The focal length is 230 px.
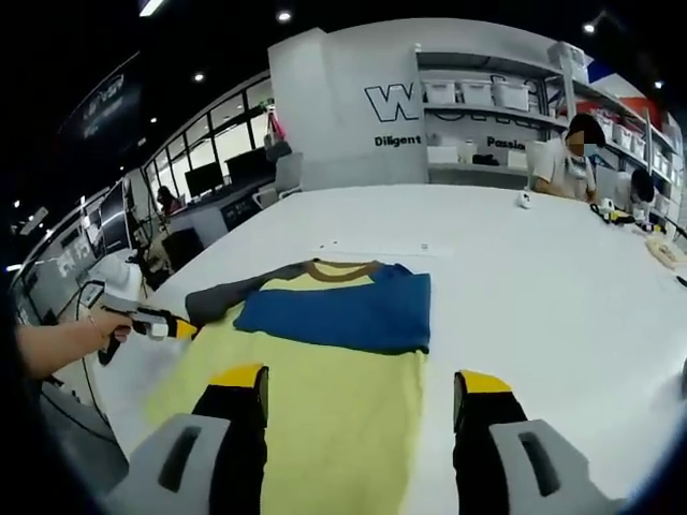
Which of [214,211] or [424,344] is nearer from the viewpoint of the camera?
[424,344]

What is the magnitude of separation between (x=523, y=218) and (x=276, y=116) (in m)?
2.715

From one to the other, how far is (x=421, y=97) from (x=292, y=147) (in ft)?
5.147

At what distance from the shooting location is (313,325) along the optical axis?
0.303 meters

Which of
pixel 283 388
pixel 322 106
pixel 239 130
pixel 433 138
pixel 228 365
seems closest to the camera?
pixel 283 388

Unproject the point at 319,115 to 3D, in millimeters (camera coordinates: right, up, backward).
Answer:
(-429, 1755, -2137)

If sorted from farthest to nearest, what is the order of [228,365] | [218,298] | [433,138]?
1. [433,138]
2. [218,298]
3. [228,365]

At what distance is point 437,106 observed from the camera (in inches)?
56.97

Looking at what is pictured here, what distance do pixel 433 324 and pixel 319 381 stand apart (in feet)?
0.521

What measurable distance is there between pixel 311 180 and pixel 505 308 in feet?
3.666

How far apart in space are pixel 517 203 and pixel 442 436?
2.584 ft

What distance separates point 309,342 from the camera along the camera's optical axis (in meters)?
0.279

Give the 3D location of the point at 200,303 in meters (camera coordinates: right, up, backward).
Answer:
(-0.305, -0.068, -0.360)

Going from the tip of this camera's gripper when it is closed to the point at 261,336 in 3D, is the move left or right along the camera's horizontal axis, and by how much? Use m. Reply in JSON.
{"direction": "left", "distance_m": 0.149}

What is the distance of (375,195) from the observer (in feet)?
2.765

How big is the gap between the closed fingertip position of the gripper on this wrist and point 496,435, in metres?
0.086

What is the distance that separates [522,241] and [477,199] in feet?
1.104

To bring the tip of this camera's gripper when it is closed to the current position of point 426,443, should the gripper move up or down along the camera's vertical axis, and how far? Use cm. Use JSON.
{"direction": "down", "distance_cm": 10.4}

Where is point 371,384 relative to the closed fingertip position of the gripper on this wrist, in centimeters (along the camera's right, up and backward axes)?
(0.5, -6.8, -9.0)

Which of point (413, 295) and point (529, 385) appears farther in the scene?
point (413, 295)

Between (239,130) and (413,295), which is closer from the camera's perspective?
(413,295)

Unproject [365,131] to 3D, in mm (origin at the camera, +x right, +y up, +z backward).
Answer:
(99, 1572, -2255)

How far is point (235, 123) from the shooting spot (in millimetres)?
2950

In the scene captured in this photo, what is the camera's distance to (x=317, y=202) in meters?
0.885

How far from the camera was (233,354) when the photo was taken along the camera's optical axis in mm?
270

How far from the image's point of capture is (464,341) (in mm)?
244

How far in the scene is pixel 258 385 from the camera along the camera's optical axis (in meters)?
0.079
